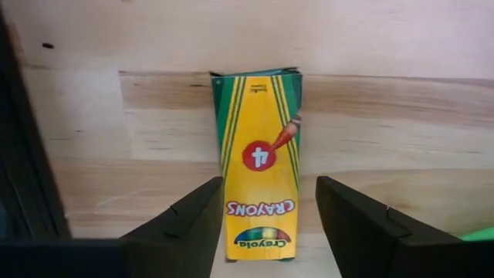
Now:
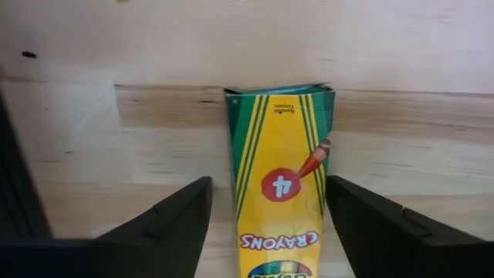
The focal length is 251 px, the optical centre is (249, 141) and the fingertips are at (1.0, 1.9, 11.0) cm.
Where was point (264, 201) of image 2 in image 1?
[245, 171]
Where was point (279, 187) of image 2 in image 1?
[258, 157]
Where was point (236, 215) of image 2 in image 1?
[222, 184]
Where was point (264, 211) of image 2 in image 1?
[245, 179]
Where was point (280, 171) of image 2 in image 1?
[258, 143]
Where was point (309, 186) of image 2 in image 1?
[283, 157]
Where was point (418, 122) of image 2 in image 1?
[379, 103]
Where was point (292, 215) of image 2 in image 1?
[270, 184]
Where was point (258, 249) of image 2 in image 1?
[241, 215]
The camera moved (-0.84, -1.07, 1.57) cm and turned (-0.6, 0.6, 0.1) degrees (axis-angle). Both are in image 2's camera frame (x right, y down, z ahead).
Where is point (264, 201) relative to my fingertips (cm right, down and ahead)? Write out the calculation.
Match in image 1: (245, 171)
Lens distortion: small
Without the rotation = (245, 171) rotated by (0.6, -0.6, -0.1) degrees = (242, 168)
Shift in y = 168 − 201 = -33 px
Pixels from centre = 168 − 141 = 27 px
Depth = (focal length × move down − pixels from centre × move ahead) ÷ shift = (251 × (-1.07) − 27 × 1.57) ÷ (-33) = (-268.57 − 42.39) ÷ (-33) = -310.96 ÷ (-33) = 9.4 cm
Right of the camera = (x − centre x) × depth ÷ focal length = (264 − 249) × 9.4 ÷ 251 = 0.6 cm
Down from the camera = (y − centre y) × depth ÷ focal length = (201 − 141) × 9.4 ÷ 251 = 2.2 cm
Offset = (right, down, depth) − fingertips = (0.6, 2.2, 9.4) − (1.0, 1.9, 11.0) = (-0.4, 0.3, -1.6) cm
Between the fingers? yes
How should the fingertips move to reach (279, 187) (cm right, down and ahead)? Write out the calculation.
Match in image 1: (258, 157)
Lens distortion: small
Without the rotation = (258, 157) rotated by (0.6, -0.6, -0.1) degrees = (255, 154)
Shift in y = 154 − 187 = -33 px
Pixels from centre = 154 − 141 = 13 px
Depth = (focal length × move down − pixels from centre × move ahead) ÷ shift = (251 × (-1.07) − 13 × 1.57) ÷ (-33) = (-268.57 − 20.41) ÷ (-33) = -288.98 ÷ (-33) = 8.8 cm
Right of the camera = (x − centre x) × depth ÷ focal length = (279 − 249) × 8.8 ÷ 251 = 1.1 cm
Down from the camera = (y − centre y) × depth ÷ focal length = (187 − 141) × 8.8 ÷ 251 = 1.6 cm
Offset = (right, down, depth) − fingertips = (1.1, 1.6, 8.8) − (1.0, 1.9, 11.0) = (0.1, -0.3, -2.2) cm
Between the fingers? maybe
